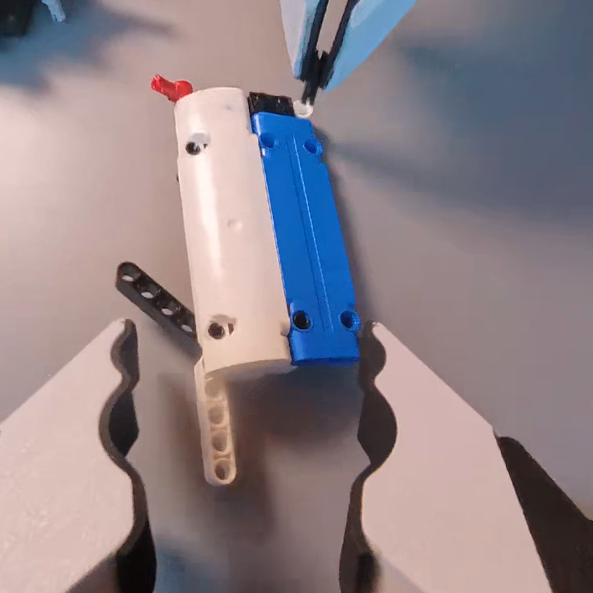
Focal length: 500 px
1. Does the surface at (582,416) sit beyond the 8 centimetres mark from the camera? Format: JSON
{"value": true}
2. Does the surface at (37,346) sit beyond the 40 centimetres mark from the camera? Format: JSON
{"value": false}
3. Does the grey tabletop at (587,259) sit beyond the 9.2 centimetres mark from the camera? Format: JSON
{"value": true}
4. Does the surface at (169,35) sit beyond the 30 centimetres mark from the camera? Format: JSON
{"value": false}
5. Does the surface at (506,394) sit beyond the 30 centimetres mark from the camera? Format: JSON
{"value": false}
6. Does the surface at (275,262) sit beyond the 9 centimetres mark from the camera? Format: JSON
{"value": true}
